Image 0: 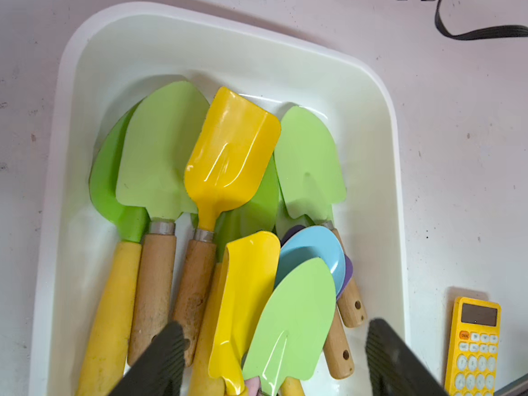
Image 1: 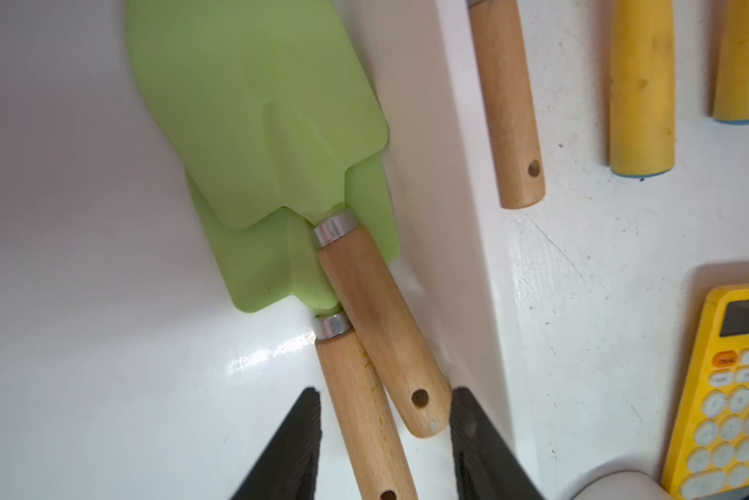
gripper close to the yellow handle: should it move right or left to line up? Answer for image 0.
left
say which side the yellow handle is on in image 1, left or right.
right
